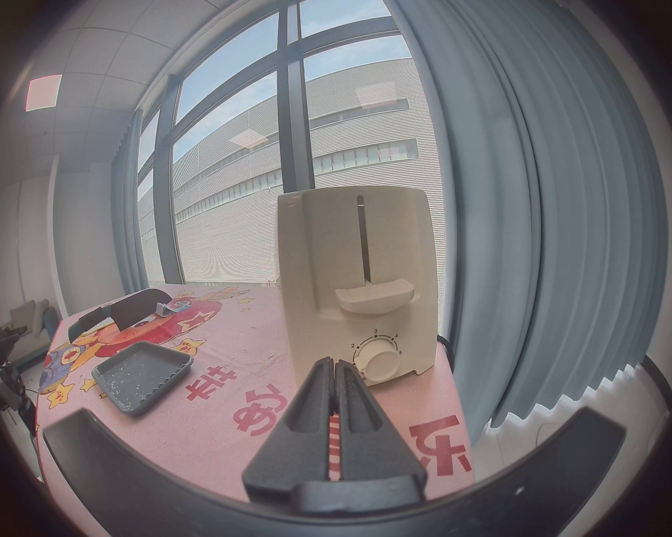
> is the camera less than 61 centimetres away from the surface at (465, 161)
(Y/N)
Y
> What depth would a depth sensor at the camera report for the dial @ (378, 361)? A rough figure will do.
11 centimetres
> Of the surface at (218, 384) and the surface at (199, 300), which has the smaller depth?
the surface at (218, 384)
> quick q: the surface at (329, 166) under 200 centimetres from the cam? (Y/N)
Y
